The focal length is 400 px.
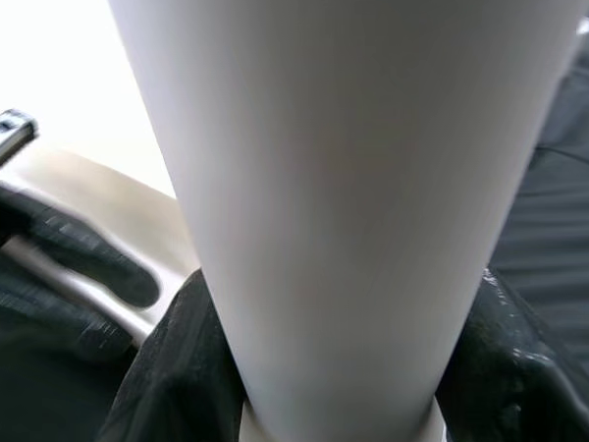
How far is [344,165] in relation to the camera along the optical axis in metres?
0.048

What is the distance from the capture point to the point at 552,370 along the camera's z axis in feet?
0.181

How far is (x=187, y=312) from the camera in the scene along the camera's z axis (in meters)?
0.065

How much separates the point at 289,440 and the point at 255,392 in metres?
0.011

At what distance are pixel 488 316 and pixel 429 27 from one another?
0.142ft

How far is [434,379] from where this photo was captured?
2.43 inches

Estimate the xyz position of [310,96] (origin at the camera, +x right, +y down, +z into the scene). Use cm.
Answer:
(0.2, -1.4, 4.4)

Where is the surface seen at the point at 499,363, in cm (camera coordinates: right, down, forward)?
(2.9, 2.1, 5.7)

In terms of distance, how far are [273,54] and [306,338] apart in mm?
35

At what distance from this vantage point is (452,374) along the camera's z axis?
63 millimetres

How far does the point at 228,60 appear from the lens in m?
0.044

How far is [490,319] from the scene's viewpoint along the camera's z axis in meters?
0.061

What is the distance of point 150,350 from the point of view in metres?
0.062

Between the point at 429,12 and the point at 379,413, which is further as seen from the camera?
the point at 379,413

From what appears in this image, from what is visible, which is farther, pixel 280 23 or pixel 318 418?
pixel 318 418

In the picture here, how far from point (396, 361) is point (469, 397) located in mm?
17

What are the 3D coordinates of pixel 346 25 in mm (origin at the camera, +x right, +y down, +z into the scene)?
(5, -20, 40)

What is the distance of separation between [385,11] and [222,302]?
4.2 centimetres

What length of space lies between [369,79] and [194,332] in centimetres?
4.5

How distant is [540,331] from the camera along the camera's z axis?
0.059 metres

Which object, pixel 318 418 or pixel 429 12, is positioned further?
pixel 318 418
